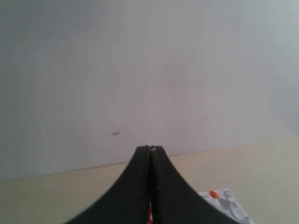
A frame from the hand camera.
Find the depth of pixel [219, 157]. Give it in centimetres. 88.9 cm
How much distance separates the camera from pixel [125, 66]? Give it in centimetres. 72.9 cm
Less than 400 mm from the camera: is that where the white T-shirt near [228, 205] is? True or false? false
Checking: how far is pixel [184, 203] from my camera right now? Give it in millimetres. 68 mm
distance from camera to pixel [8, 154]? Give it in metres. 0.721 m
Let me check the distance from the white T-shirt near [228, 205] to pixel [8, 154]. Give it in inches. 26.3 in
